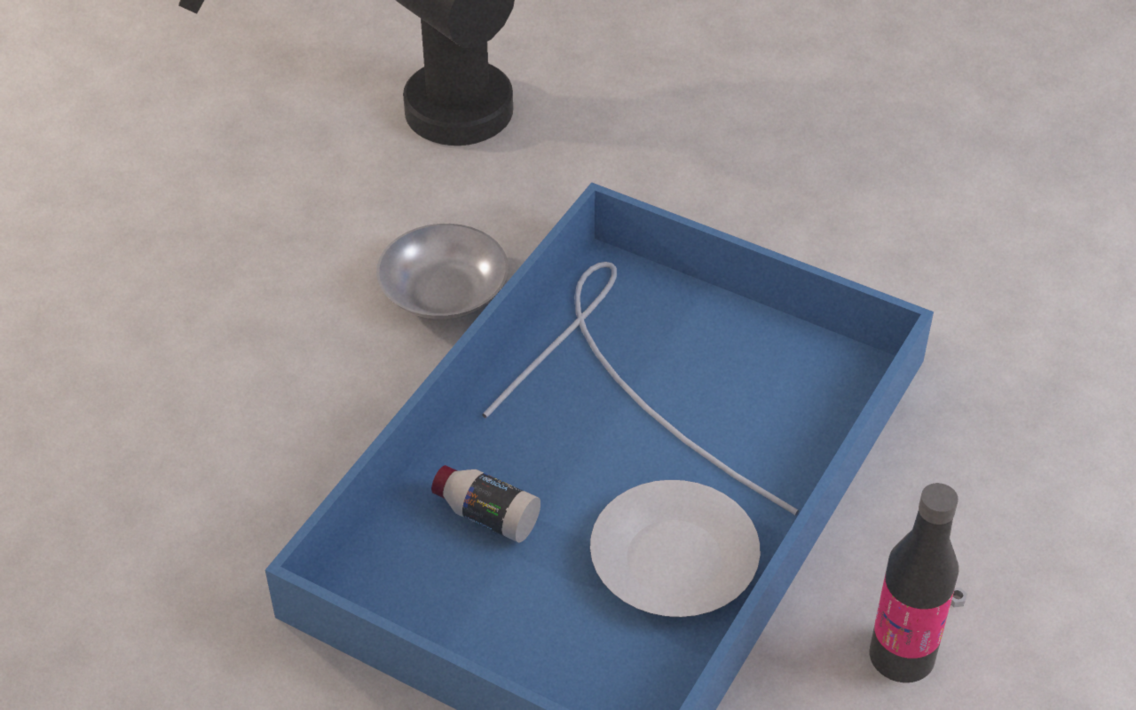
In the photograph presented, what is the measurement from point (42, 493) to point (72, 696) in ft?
0.800

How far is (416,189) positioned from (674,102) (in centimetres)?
34.1

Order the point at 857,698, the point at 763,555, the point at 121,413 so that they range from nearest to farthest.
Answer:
the point at 857,698, the point at 763,555, the point at 121,413

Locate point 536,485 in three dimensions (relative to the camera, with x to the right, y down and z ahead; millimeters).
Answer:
(-31, 129, 1781)

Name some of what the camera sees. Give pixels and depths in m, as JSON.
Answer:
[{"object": "bottle", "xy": [488, 501], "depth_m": 1.713}, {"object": "nut", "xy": [959, 594], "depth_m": 1.690}]

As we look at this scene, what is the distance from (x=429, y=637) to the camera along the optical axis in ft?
5.446

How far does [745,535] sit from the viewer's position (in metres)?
1.716

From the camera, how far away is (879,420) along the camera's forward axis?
179.4 centimetres

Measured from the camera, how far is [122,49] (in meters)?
2.261

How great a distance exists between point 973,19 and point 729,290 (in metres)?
0.595

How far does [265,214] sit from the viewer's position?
2.054 meters

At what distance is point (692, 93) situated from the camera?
2199 mm

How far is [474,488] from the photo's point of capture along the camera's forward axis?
172.0cm

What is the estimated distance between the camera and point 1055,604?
168.7 cm

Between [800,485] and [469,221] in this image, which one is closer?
[800,485]

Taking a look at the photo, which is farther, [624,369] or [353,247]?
[353,247]

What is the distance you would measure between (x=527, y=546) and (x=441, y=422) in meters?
0.176

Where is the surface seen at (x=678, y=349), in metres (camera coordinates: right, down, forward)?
(0.116, -0.006, 1.906)
